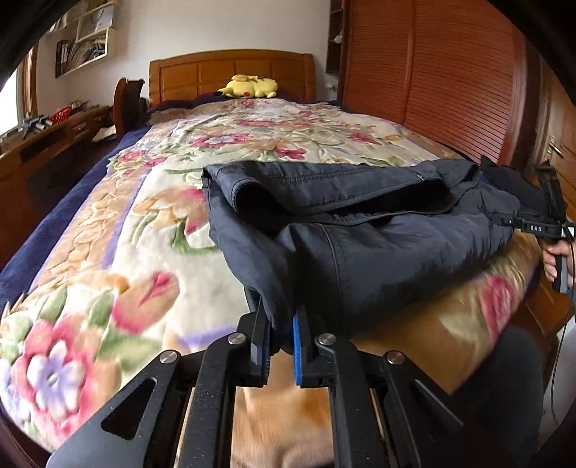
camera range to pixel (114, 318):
162 millimetres.
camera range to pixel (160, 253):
244 millimetres.
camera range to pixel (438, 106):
750 millimetres.
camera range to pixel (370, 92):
1171 millimetres.
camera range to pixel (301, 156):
535 millimetres.
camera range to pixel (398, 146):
712 millimetres.
